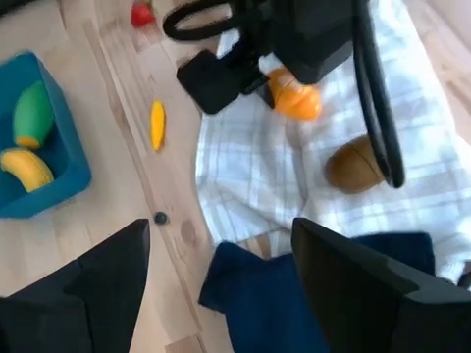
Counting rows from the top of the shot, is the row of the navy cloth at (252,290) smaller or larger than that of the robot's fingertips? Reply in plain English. The row number is larger for the navy cloth at (252,290).
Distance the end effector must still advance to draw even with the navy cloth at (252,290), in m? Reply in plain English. The approach depth from the fingertips to the navy cloth at (252,290) is about 0.136 m.
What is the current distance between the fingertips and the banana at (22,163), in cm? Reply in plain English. Straight-line range from the fingertips to the banana at (22,163): 35.3 cm.
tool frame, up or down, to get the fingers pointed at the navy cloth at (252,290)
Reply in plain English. In the gripper's own frame, pointing straight at the navy cloth at (252,290) requires the gripper to move down.
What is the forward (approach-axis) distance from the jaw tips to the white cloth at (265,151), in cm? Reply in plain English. Only counting the approach direction, the white cloth at (265,151) is forward of the fingertip plane by 25.8 cm.
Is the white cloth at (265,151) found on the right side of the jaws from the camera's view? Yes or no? yes
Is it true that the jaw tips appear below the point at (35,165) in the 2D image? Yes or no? Yes.
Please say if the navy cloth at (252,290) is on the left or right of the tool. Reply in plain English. Horizontally, the navy cloth at (252,290) is offset from the gripper to the right.
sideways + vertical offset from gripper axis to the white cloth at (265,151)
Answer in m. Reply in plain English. The alignment correction needed for the white cloth at (265,151) in the gripper frame is 0.070 m right and 0.046 m down.
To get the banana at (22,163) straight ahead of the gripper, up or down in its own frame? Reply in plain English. In the end effector's frame, the vertical direction toward the banana at (22,163) is down.
